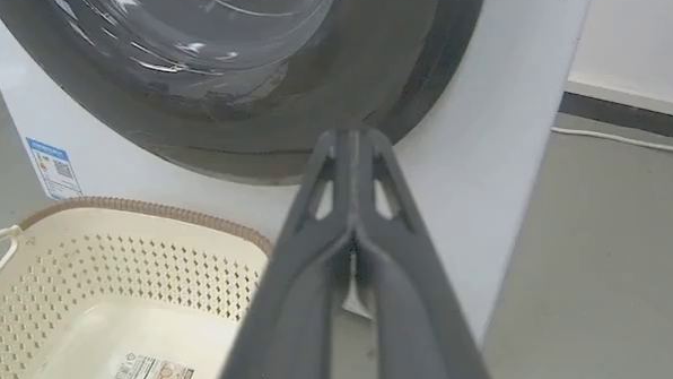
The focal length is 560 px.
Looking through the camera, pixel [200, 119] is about 48.0 cm away.
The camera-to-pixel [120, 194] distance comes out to 69.1 cm.
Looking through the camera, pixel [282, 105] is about 43.4 cm away.
